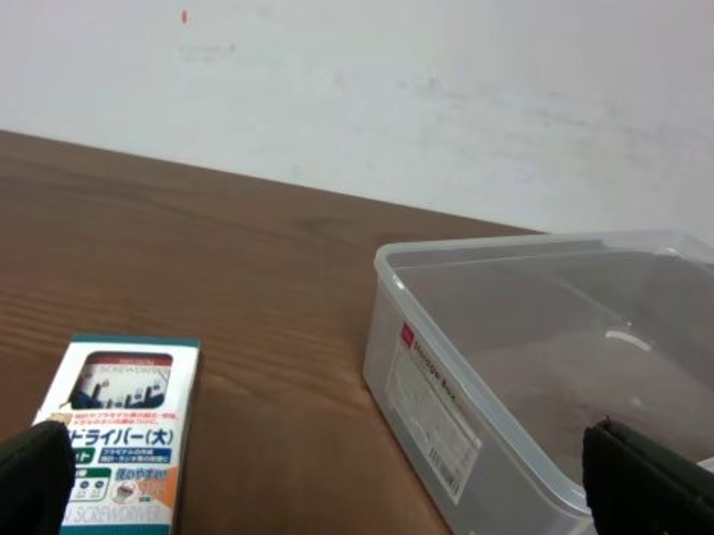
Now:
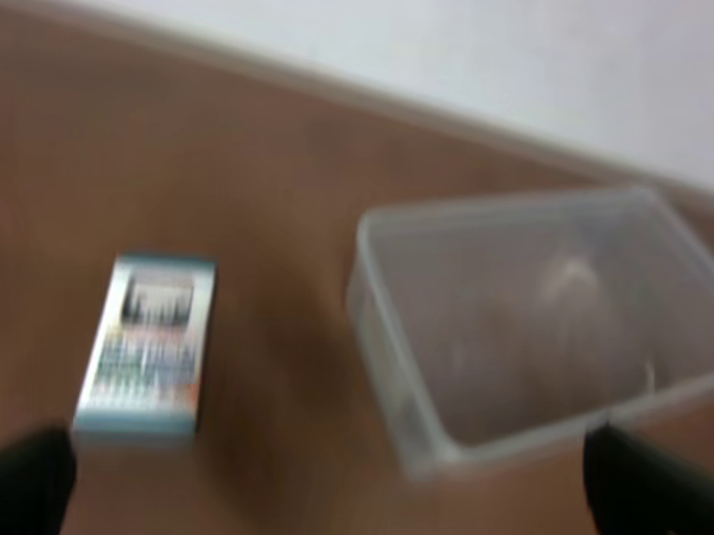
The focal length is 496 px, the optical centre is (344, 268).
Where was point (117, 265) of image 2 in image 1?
[73, 345]
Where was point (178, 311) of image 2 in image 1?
[151, 392]
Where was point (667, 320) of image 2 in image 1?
out of view
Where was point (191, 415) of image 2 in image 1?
[165, 519]
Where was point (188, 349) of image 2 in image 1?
[161, 433]
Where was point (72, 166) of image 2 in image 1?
[30, 265]
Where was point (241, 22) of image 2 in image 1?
[220, 145]
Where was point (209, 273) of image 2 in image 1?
[192, 346]
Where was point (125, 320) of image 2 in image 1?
[76, 405]
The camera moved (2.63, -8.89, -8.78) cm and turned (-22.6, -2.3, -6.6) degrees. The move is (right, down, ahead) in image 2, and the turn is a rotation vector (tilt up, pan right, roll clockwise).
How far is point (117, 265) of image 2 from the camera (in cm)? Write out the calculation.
Same point in image 1: (73, 345)
Lens distortion: small
Corrected for the turn = (73, 345) rotated by (22.6, 2.3, 6.6) degrees = (95, 116)
Parallax in y = 116 − 265 = -149 px
Pixels from centre = 116 − 268 = -152 px
Depth = (focal length × move down − pixels from centre × move ahead) / parallax = (496 × (-8.89) − (-152) × (-8.78)) / (-149) = (-4409.44 − 1334.56) / (-149) = -5744 / (-149) = 38.6 cm
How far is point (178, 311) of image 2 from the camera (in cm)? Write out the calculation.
Same point in image 1: (151, 392)
Lens distortion: small
Corrected for the turn = (151, 392) rotated by (22.6, 2.3, 6.6) degrees = (174, 172)
Parallax in y = 172 − 311 = -139 px
Pixels from centre = 172 − 268 = -96 px
Depth = (focal length × move down − pixels from centre × move ahead) / parallax = (496 × (-8.89) − (-96) × (-8.78)) / (-139) = (-4409.44 − 842.88) / (-139) = -5252.32 / (-139) = 37.8 cm
